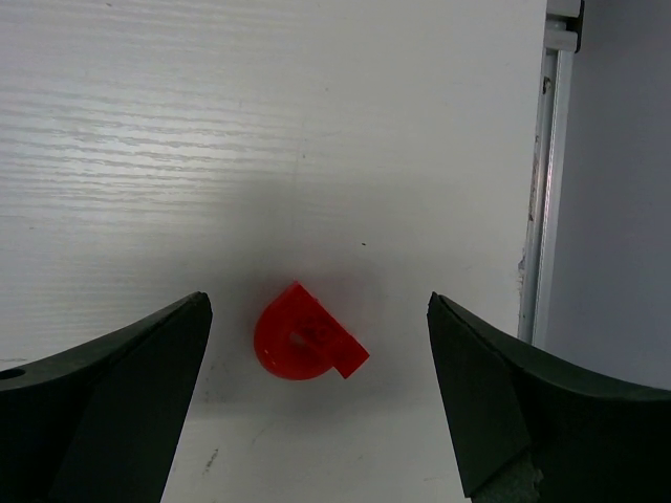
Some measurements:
1. Locate a red rounded lego and estimate the distance from the camera (cm). Format: JSON
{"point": [307, 346], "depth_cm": 19.0}
2. Is a metal rail visible? Format: JSON
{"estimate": true}
3. what is distance between the spot at pixel (x=439, y=166) and the spot at pixel (x=290, y=277)
Measure in cm. Format: JSON
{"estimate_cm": 9.1}
4. Where in the image do you see a white table, and how far from the camera (in cm)? Format: JSON
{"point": [156, 126], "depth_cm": 17.0}
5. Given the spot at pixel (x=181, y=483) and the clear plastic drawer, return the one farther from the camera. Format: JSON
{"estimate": null}
